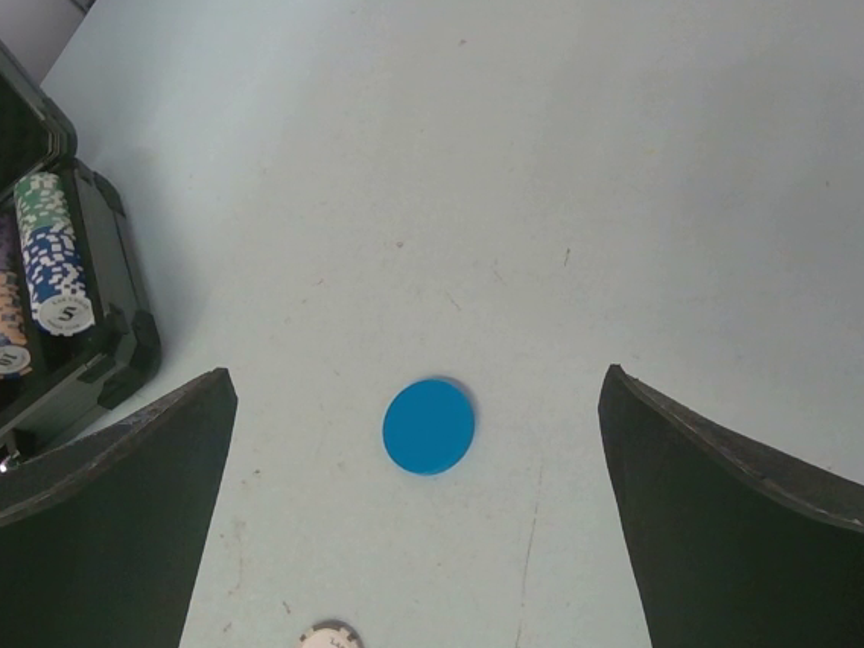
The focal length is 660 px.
- Distance of the blue disc from the lens? I need it in inches.
- About 13.6 inches
- The blue disc sideways from the fingers: how far? I need it in inches.
- 0.3 inches to the right
